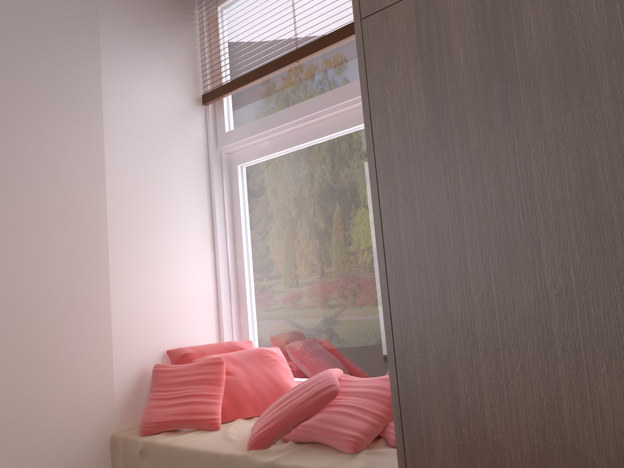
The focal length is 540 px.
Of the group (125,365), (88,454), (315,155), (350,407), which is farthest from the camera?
(315,155)

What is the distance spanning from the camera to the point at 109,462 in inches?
89.5

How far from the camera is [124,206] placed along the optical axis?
2486 millimetres

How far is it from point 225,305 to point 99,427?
2.73 ft

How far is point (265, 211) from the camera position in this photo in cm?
279

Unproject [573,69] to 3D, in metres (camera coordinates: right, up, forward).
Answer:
(0.56, 0.36, 1.17)

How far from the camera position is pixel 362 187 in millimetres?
2397

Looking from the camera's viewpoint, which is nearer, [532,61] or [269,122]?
[532,61]

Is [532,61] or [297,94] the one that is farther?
[297,94]

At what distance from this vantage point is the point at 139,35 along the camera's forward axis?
2686mm

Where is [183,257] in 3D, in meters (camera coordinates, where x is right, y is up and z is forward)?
(-0.64, -0.12, 2.69)

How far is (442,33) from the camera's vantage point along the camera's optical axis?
1373 millimetres

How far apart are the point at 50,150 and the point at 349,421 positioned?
1.67 metres

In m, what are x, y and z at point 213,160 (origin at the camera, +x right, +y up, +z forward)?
(-0.53, 0.39, 2.90)

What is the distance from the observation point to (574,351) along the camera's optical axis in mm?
1146

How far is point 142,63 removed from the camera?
8.77ft

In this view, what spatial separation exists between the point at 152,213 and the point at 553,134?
1918mm

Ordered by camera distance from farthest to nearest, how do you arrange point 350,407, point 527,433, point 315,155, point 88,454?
point 315,155
point 88,454
point 350,407
point 527,433

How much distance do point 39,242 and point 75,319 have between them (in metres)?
0.35

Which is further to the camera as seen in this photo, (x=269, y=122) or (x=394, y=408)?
(x=269, y=122)

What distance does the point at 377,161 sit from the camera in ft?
4.88

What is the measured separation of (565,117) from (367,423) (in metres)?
1.09

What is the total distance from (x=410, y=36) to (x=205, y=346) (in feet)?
5.73
